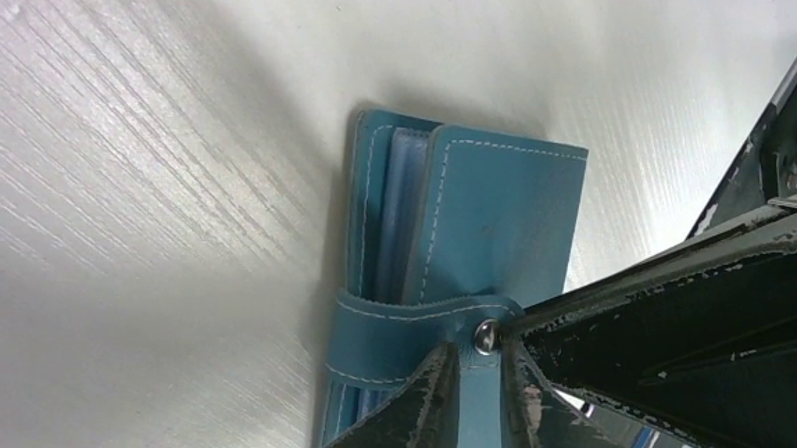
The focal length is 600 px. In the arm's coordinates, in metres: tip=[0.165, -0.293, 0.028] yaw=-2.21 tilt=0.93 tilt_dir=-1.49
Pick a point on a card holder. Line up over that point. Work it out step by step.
Card holder: pixel (483, 242)
Spot straight below the gripper: (411, 322)
Offset right in the image: about 0.013 m
Offset up in the image: about 0.023 m
Image right, in the arm's axes = (cos(yaw), sin(yaw)) = (cos(-2.21), sin(-2.21)) = (-0.597, -0.803)
Image up, in the arm's axes = (-sin(yaw), cos(yaw)) = (0.803, -0.597)
Move = offset right * image right + offset up * image up = 0.013 * (-0.597, -0.803) + 0.023 * (0.803, -0.597) = (0.011, -0.024) m
New position = tip + move = (0.165, -0.293) + (0.011, -0.024) = (0.176, -0.317) m
Distance to move = sqrt(0.011^2 + (-0.024)^2) = 0.026 m
Lined up to begin with (within 0.02 m)? 0.026 >= 0.02, so no
